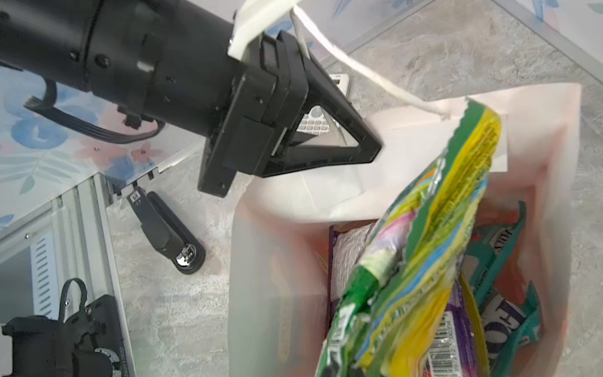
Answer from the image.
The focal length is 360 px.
The scene depth at point column 56, row 195 is 0.653 m.
Point column 506, row 14 lies at roughly 0.526 m from the camera.
Checking point column 361, row 323 against point column 568, row 26, the farther from the camera turns out to be point column 568, row 26.
Point column 56, row 195 lies at a distance from point column 181, row 194 of about 0.238 m.
The camera sees point column 482, row 188 at a depth of 0.104 m.
Going straight from point column 506, row 14 to point column 482, row 188 covers 0.565 m.
Measured in 3D, the distance from point column 361, row 323 to point column 118, row 70 is 0.141 m.
